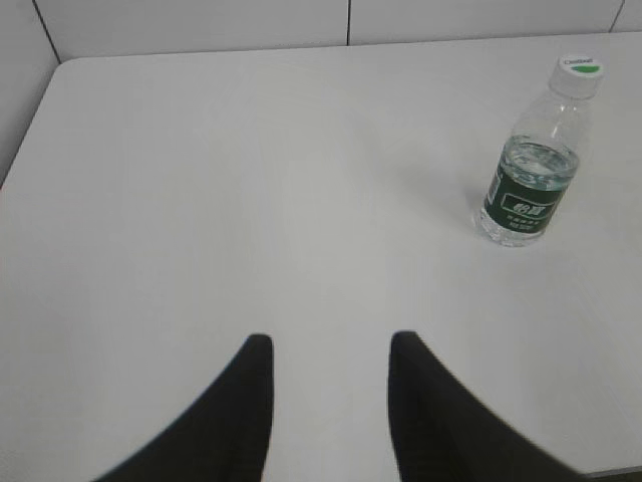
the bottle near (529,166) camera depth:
0.400 meters
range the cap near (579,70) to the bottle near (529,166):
0.078 meters
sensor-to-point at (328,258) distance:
0.444 meters
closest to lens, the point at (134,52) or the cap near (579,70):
the cap near (579,70)
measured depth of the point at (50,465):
0.328 meters
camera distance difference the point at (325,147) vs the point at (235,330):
0.156 meters
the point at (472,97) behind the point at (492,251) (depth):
0.164 meters
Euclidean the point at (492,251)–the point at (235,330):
0.239 meters
